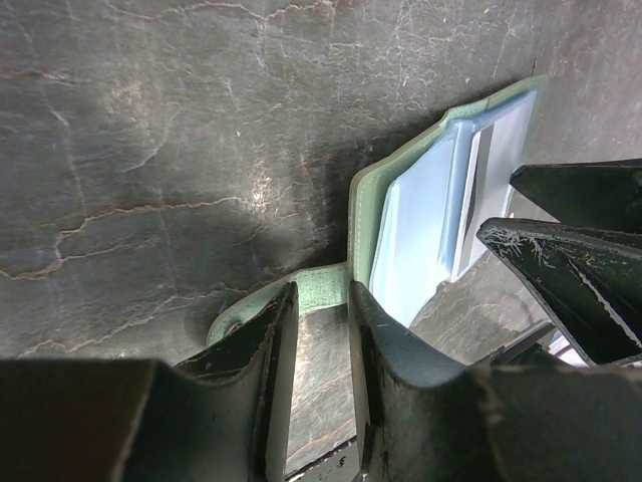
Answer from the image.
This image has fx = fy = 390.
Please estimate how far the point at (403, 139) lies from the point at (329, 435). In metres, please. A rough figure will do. about 0.17 metres
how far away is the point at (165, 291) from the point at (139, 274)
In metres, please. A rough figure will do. about 0.01 metres
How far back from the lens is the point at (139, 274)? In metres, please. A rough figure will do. about 0.11 metres
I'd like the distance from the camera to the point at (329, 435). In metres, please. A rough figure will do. about 0.23 metres
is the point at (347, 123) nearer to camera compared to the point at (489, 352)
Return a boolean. true
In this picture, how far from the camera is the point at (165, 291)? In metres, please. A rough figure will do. about 0.12 metres
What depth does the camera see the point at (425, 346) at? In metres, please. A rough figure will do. about 0.09 metres
